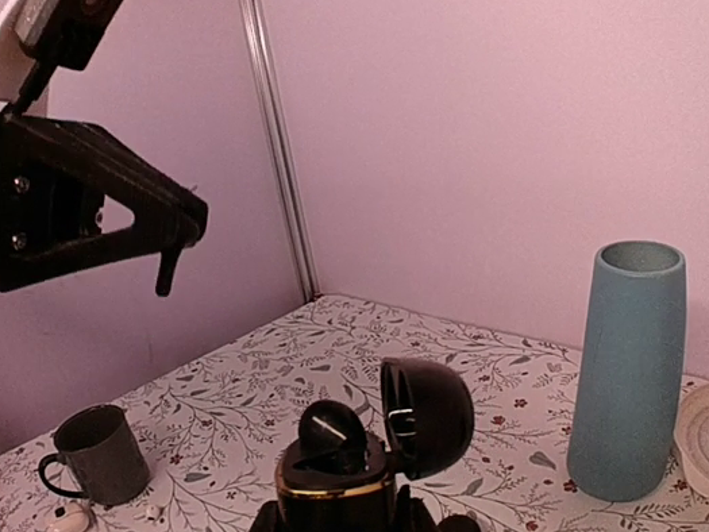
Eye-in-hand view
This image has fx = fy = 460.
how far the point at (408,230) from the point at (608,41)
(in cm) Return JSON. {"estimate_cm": 42}
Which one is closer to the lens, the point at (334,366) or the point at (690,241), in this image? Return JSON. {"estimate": "point at (690,241)"}
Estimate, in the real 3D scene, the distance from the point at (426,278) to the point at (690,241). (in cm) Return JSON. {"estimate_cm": 42}
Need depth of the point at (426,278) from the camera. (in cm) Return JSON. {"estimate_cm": 75}
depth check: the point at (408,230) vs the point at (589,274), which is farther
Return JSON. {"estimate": "point at (408,230)"}
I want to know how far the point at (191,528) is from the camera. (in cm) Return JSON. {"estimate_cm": 38}
